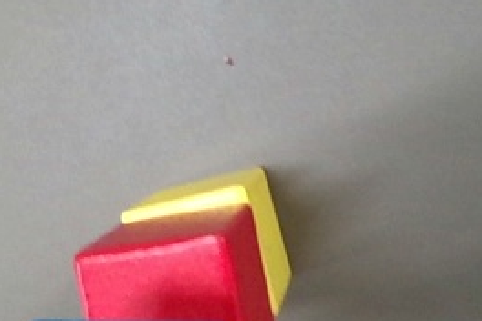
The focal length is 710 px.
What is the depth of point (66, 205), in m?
0.321
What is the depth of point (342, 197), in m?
0.288
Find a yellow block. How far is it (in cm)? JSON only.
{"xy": [240, 188], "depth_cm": 24.9}
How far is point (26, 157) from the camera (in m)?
0.323
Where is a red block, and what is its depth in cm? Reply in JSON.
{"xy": [183, 267], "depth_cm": 18.9}
